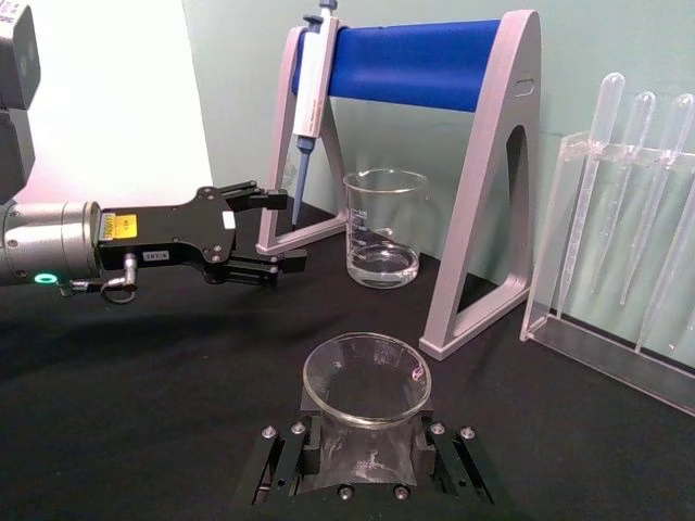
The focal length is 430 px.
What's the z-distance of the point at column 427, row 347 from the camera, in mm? 381
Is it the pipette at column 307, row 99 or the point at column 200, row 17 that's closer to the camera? pipette at column 307, row 99
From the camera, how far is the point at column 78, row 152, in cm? 88.2
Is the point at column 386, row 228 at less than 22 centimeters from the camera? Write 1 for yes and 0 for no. 0
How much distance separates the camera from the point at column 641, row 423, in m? 0.309
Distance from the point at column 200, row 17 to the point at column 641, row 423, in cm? 95.5
